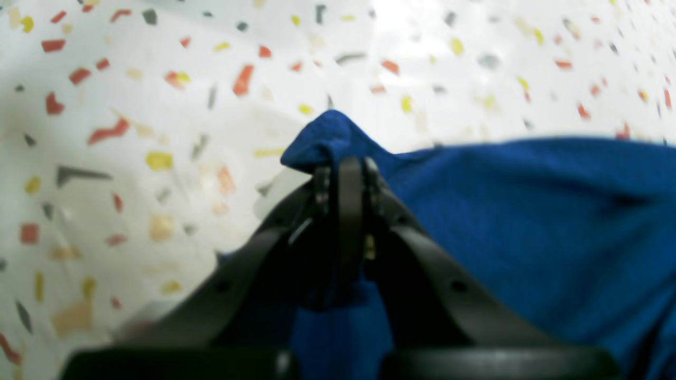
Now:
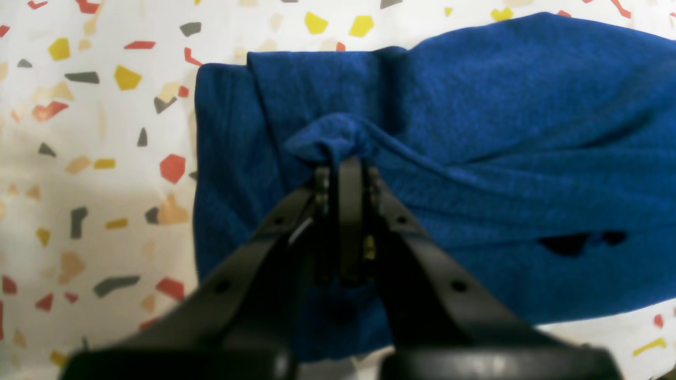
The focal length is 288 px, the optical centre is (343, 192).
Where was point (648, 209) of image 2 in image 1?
out of view
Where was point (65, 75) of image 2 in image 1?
out of view
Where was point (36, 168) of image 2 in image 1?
out of view
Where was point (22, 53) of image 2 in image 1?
out of view
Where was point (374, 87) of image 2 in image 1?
out of view
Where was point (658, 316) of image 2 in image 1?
out of view
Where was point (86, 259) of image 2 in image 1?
out of view
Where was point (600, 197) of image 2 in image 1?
out of view
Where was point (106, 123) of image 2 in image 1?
out of view
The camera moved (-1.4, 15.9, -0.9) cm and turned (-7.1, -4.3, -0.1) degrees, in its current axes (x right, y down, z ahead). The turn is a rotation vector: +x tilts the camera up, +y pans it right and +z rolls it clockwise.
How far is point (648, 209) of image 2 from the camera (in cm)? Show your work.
Match in image 1: out of view, so can't triangulate
Depth by eye ≈ 13.3 cm
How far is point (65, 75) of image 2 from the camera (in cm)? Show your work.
Match in image 1: out of view, so can't triangulate
Depth by eye ≈ 14.1 cm
